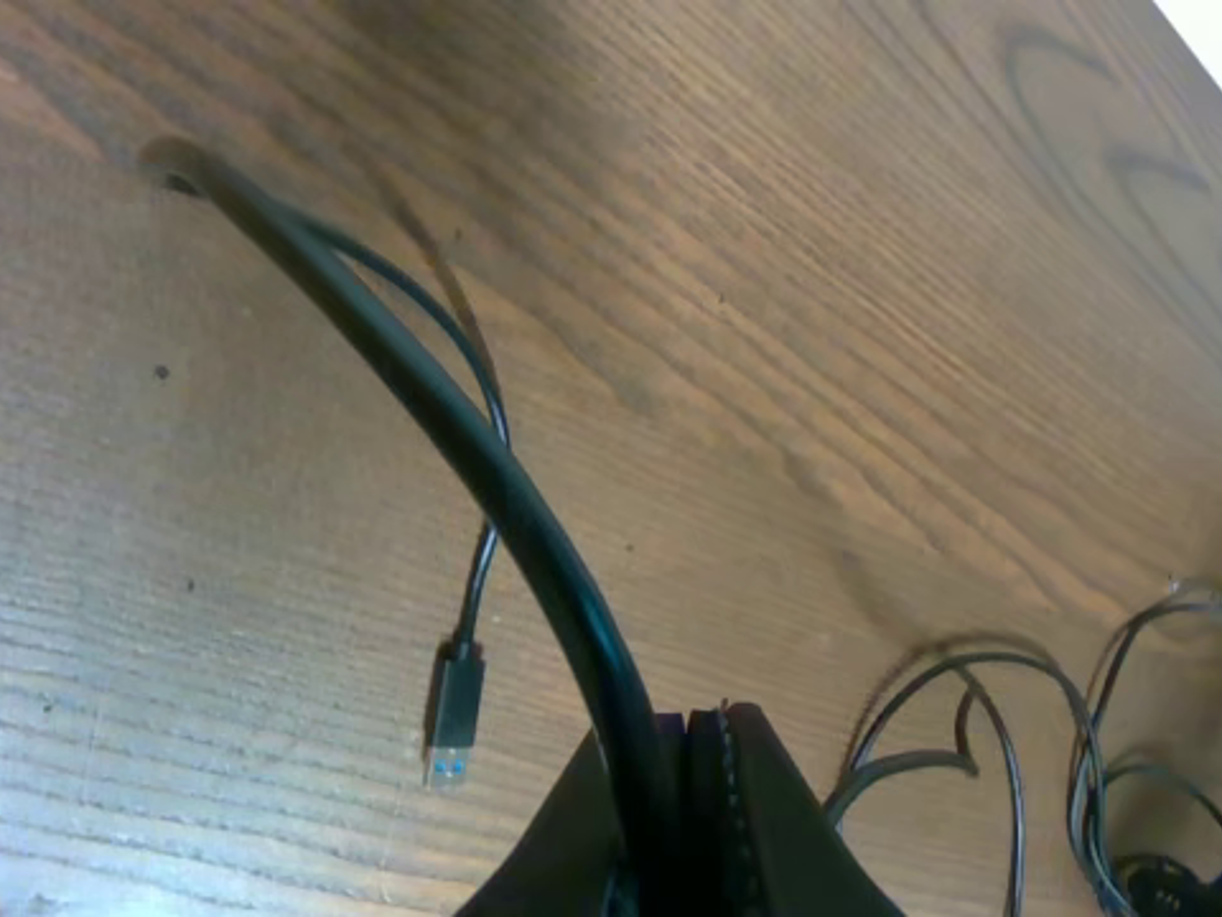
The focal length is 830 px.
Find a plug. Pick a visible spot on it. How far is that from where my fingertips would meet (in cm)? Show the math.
Where the fingertips would meet: pixel (679, 752), depth ≈ 9.5 cm
Plug: pixel (456, 683), depth ≈ 26.6 cm
Forward = object depth − fingertip depth = 26.6 − 9.5 = 17.1 cm
Right of the fingertips ≈ -7.3 cm
Down from the fingertips ≈ 3.9 cm
Straight-line distance = √(forward² + right² + down²) = √(17.1² + (-7.3)² + 3.9²) = 19.0 cm
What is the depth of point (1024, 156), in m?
0.414
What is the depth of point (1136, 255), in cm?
47.2
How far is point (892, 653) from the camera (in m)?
0.373
